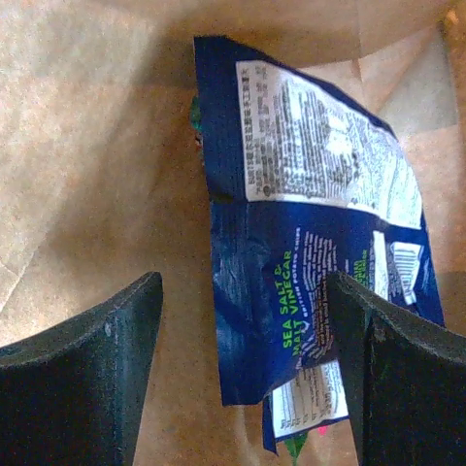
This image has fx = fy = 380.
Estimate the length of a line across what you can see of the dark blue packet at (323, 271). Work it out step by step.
True span ≈ 15.8 cm
Edges: (302, 73), (339, 419)
Apparent span = √((339 - 302)² + (419 - 73)²) = 348 px
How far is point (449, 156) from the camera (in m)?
0.27
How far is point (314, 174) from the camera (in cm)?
15.2
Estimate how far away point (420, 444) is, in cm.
7.3
